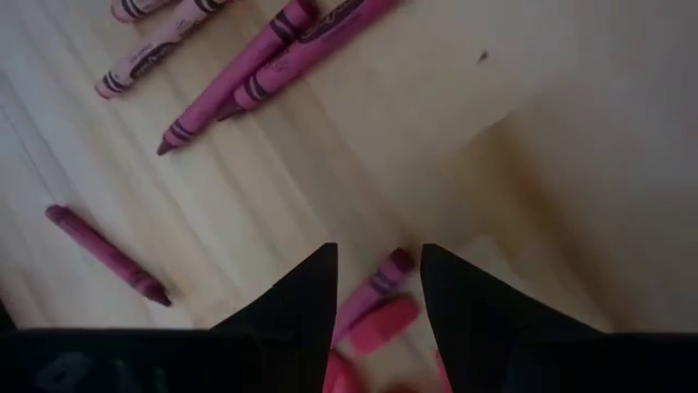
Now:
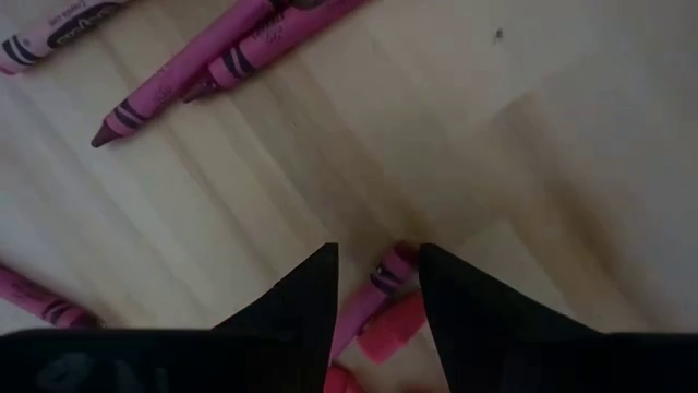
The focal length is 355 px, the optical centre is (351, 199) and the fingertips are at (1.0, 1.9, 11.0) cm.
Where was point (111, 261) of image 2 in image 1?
[173, 244]
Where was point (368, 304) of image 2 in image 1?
[360, 303]
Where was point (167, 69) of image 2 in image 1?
[205, 95]
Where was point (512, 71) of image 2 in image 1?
[496, 91]
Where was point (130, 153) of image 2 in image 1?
[183, 160]
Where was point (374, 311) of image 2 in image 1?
[365, 309]
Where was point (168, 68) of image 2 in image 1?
[206, 94]
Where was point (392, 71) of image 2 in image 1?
[382, 94]
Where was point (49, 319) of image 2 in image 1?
[132, 284]
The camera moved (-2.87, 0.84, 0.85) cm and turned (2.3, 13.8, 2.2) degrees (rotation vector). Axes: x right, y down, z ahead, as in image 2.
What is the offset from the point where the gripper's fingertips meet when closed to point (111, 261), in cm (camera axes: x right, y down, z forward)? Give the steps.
Match in image 1: (173, 244)
Lens distortion: small
With the camera's turn undone = (173, 244) rotated by (-2.3, -13.8, -2.2) degrees = (49, 278)
Disparity in x = 49 − 111 = -62 px
Pixels from centre = 49 − 351 = -302 px
Depth = (focal length × move right − pixels from centre × move ahead) / disparity = (355 × (-2.87) − (-302) × 0.85) / (-62) = (-1018.85 − (-256.7)) / (-62) = -762.15 / (-62) = 12.3 cm
Right of the camera = (x − centre x) × depth / focal length = (111 − 351) × 12.3 / 355 = -8.3 cm
Down from the camera = (y − centre y) × depth / focal length = (261 − 199) × 12.3 / 355 = 2.1 cm
Offset = (right, down, depth) − fingertips = (-8.3, 2.1, 12.3) − (1.0, 1.9, 11.0) = (-9.3, 0.2, 1.3) cm
Would the fingertips close on that exact spot? no
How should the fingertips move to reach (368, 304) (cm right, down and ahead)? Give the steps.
Match in image 1: (360, 303)
Lens distortion: small
With the camera's turn undone = (360, 303) rotated by (-2.3, -13.8, -2.2) degrees = (277, 322)
Disparity in x = 277 − 368 = -91 px
Pixels from centre = 277 − 351 = -74 px
Depth = (focal length × move right − pixels from centre × move ahead) / disparity = (355 × (-2.87) − (-74) × 0.85) / (-91) = (-1018.85 − (-62.9)) / (-91) = -955.95 / (-91) = 10.5 cm
Right of the camera = (x − centre x) × depth / focal length = (368 − 351) × 10.5 / 355 = 0.5 cm
Down from the camera = (y − centre y) × depth / focal length = (304 − 199) × 10.5 / 355 = 3.1 cm
Offset = (right, down, depth) − fingertips = (0.5, 3.1, 10.5) − (1.0, 1.9, 11.0) = (-0.5, 1.2, -0.5) cm
Would the fingertips close on that exact spot? yes
